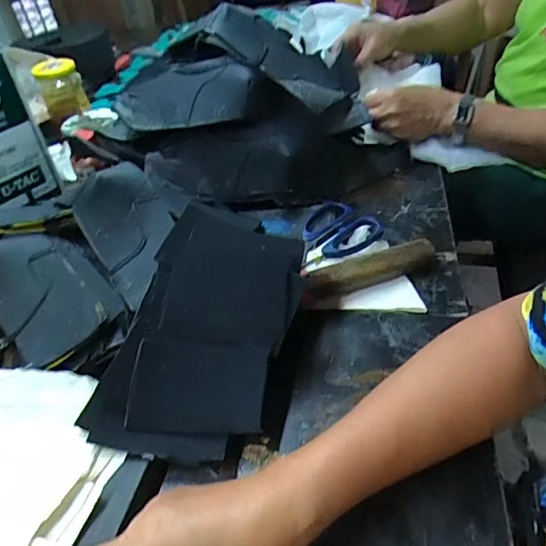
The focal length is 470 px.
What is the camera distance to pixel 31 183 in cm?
62.3

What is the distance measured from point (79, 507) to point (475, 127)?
634mm

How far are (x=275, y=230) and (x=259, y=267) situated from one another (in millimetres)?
174

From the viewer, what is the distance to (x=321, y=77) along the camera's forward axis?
0.623m

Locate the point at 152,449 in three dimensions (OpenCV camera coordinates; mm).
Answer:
(-92, 135, 362)

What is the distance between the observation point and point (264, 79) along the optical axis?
55.2cm

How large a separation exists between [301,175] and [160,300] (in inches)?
11.51

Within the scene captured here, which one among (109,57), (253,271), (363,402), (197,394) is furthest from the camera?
(109,57)

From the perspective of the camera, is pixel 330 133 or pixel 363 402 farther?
pixel 330 133

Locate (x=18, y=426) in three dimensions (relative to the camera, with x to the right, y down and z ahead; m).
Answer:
(-0.204, 0.123, 0.378)

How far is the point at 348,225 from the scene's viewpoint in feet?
1.830

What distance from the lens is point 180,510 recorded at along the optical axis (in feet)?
0.894

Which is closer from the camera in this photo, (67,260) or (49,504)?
(49,504)

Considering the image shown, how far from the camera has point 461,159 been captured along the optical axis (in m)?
0.664

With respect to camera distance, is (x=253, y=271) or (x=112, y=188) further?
(x=112, y=188)

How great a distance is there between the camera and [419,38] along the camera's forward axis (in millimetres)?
878

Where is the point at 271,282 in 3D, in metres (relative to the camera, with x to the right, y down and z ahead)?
(-0.001, 0.008, 0.425)

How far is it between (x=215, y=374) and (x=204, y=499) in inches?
4.87

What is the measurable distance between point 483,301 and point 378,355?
1.200m

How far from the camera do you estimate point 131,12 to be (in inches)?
94.32

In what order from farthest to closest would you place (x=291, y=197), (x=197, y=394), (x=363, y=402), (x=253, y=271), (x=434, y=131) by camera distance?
(x=434, y=131)
(x=291, y=197)
(x=253, y=271)
(x=197, y=394)
(x=363, y=402)

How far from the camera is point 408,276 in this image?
19.44 inches

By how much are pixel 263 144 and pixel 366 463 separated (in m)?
0.415
